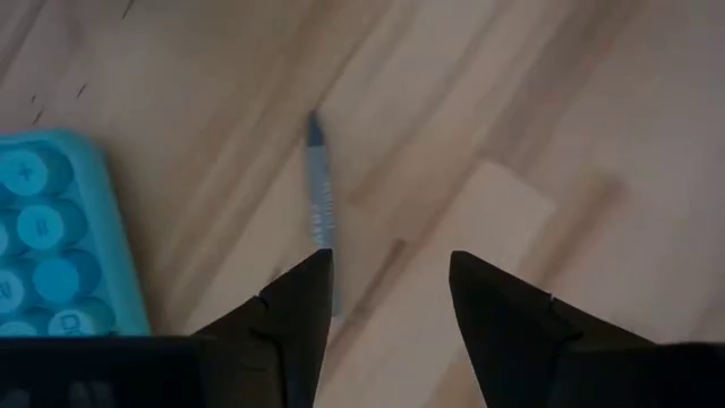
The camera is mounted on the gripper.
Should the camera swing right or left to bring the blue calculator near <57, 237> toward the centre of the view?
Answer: left
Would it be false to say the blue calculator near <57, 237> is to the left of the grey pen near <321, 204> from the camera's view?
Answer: no
